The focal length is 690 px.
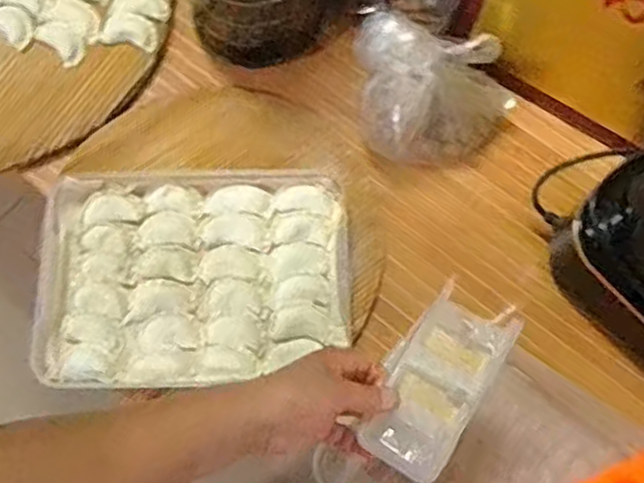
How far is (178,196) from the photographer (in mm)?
721

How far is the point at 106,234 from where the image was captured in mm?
699

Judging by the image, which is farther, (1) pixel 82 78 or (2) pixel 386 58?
(1) pixel 82 78

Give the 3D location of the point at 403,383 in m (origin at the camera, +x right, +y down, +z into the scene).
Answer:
(0.063, 0.111, 0.539)

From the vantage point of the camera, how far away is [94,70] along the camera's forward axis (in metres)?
0.777

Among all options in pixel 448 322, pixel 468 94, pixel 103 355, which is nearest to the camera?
pixel 448 322

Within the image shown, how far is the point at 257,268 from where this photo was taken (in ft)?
2.287

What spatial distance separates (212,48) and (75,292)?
0.322 meters

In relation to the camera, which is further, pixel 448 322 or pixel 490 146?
pixel 490 146

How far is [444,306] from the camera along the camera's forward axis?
1.821 feet

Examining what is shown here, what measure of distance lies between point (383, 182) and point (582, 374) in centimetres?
29.6

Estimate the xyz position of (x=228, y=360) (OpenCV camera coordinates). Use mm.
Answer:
(-91, 116, 665)

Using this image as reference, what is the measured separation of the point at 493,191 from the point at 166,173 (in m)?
0.359

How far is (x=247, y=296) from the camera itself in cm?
68.5

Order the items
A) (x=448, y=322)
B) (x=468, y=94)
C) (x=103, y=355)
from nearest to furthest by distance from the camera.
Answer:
(x=448, y=322), (x=103, y=355), (x=468, y=94)

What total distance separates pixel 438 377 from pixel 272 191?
0.279 m

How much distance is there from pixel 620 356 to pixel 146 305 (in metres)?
0.492

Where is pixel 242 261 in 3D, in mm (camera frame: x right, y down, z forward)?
(-81, 20, 699)

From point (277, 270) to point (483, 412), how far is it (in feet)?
0.796

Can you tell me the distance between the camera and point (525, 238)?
773 mm

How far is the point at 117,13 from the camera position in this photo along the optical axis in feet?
2.608

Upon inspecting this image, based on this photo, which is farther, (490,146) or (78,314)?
(490,146)

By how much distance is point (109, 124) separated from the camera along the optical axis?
0.763 meters
